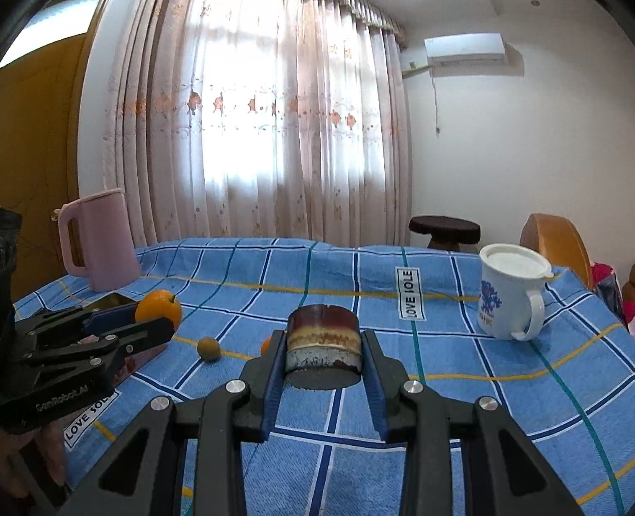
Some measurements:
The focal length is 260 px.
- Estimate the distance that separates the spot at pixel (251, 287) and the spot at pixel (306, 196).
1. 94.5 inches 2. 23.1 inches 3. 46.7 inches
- 3
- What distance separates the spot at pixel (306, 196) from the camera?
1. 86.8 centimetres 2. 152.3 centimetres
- 2
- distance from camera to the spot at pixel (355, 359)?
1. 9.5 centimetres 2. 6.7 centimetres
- 1
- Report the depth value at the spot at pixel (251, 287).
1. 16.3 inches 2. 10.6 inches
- 1
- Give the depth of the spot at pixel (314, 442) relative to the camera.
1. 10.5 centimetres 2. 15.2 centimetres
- 2
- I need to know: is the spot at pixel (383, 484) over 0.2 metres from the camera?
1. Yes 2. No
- 2
